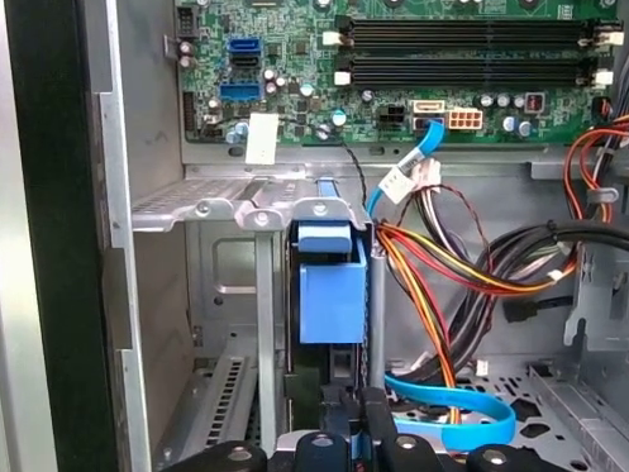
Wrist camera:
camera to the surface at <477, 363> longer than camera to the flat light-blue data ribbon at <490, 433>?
Yes.
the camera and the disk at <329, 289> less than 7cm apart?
No.
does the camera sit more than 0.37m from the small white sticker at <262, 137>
No.
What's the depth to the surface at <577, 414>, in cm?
That's 28.6cm.
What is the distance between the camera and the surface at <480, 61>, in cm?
Somewhere near 27.1cm.
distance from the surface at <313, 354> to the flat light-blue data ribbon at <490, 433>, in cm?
I get 6.3cm.
